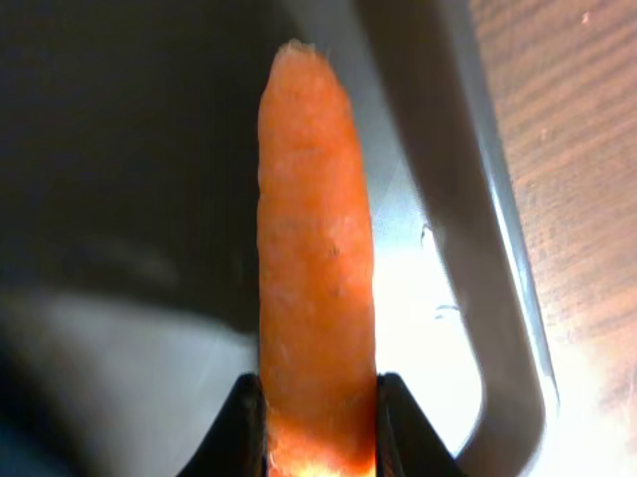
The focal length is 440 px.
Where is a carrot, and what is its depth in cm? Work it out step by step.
Location: (319, 375)
Endpoints: (259, 263), (371, 261)
Apparent span = √((371 − 259)² + (263 − 261)²) = 112 px
Actual span ≈ 2.0 cm
Distance from the camera = focal length × actual span ÷ apparent span = 440 × 2.0 ÷ 112 = 7.9 cm
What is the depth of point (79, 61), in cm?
7.9
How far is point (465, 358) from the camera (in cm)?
12.5
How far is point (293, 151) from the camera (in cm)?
7.2
